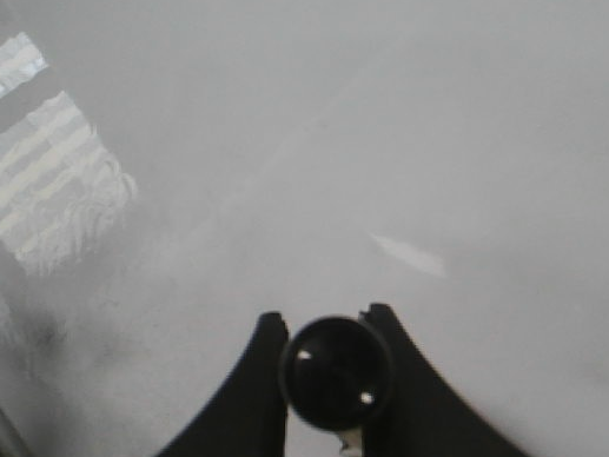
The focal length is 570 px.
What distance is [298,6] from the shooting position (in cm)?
27.3

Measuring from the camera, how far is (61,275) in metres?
0.388

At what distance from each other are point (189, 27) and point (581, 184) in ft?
0.763

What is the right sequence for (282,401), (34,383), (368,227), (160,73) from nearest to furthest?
(282,401), (368,227), (160,73), (34,383)

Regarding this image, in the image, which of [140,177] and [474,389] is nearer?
[474,389]

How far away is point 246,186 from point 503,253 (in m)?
0.133

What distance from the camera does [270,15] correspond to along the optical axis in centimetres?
28.3

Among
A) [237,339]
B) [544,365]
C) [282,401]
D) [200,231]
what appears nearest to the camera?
[282,401]

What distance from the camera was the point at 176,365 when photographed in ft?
0.990

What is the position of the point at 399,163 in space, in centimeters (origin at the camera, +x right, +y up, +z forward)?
(3.7, 2.5, 22.1)

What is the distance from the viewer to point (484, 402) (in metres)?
0.193

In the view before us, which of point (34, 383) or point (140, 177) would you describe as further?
point (34, 383)

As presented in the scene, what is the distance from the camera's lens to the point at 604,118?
7.21 inches

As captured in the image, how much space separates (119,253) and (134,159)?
2.26 inches

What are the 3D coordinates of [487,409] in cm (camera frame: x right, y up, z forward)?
(6.0, -5.9, 19.2)

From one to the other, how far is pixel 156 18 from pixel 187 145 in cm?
9.2

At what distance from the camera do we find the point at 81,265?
377 mm

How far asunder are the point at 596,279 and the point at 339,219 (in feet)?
0.329

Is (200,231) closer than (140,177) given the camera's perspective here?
Yes

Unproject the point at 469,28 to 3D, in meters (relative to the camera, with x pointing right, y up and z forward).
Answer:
(0.064, 0.077, 0.218)

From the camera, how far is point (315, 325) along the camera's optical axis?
0.300 ft

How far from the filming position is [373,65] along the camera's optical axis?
240 mm

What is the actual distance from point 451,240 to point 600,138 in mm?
58
